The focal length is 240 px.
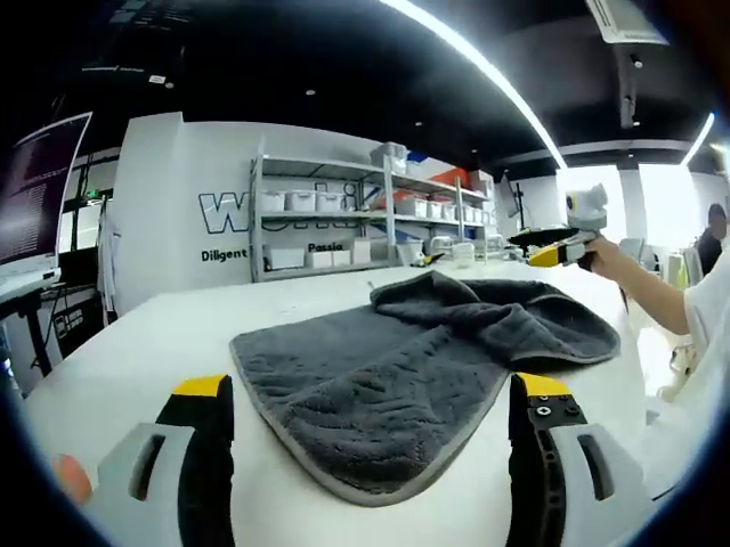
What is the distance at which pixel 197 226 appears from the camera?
209.3 centimetres

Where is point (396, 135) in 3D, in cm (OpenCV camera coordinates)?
(44.1, -221.9, 343.9)

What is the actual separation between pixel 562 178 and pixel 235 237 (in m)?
6.885

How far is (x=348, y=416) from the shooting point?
0.141m

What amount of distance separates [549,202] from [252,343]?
6774 mm

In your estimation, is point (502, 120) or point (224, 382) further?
point (502, 120)

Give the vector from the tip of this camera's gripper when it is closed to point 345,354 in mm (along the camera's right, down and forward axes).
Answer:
(-24, 42, 134)

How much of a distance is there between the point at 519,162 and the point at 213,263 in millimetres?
6516

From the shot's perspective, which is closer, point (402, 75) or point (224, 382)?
point (224, 382)

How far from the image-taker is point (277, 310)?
49.6 cm

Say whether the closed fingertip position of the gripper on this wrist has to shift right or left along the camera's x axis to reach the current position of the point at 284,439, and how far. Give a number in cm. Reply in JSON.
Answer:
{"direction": "left", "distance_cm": 4.9}

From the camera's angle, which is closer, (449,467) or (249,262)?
(449,467)

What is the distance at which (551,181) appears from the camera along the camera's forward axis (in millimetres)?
4556

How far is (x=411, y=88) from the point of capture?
2.315 meters

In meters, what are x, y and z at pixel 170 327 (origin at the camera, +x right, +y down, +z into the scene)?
(-0.391, 0.109, 0.346)

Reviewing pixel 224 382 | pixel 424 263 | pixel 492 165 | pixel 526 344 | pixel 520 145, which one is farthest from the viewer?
pixel 492 165

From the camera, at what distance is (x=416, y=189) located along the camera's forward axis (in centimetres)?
381.1

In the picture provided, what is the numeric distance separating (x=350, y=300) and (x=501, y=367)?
0.417 meters

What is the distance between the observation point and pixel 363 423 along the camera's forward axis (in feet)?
0.451

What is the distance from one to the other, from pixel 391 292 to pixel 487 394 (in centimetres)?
28.9

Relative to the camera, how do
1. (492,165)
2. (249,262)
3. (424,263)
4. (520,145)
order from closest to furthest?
(424,263) → (249,262) → (520,145) → (492,165)

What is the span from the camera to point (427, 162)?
421.0 centimetres

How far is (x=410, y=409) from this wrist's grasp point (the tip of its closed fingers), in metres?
0.063

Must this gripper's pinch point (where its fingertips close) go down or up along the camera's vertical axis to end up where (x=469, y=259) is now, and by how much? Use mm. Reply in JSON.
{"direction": "up", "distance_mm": 119}

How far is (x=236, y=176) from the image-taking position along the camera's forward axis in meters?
2.313

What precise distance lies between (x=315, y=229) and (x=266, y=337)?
2757mm

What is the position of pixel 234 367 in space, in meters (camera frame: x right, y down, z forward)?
(-0.152, 0.107, 0.226)
